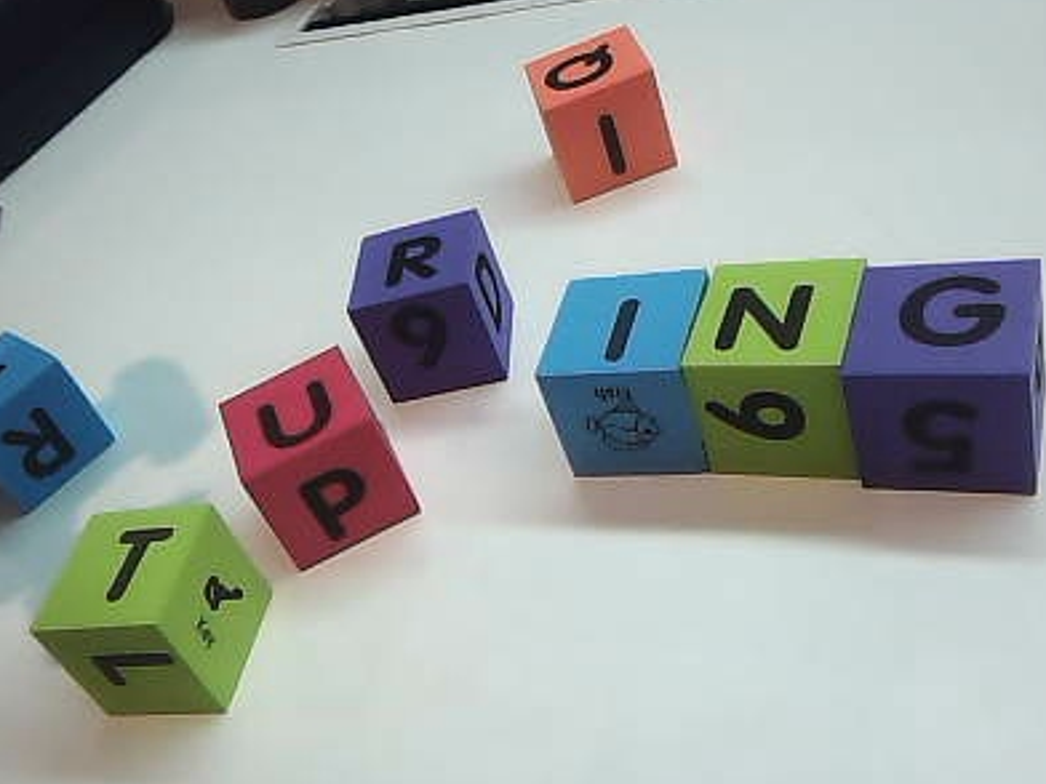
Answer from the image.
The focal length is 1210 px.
**I'm wondering whether the orange block at pixel 596,89 is less wide than 20 mm. (Y/N)**
N.

**I'm wondering whether the blue block at pixel 609,374 is less wide than 90 mm. (Y/N)**
Y.

**closer one? the orange block at pixel 596,89 / the blue block at pixel 609,374
Answer in a sentence.**
Comparing the orange block at pixel 596,89 and the blue block at pixel 609,374, the smaller distance from the camera belongs to the blue block.

**From end to end, how long is the blue block at pixel 609,374? Answer in a sentence.**
At full length, the blue block at pixel 609,374 measures close to 70 mm.

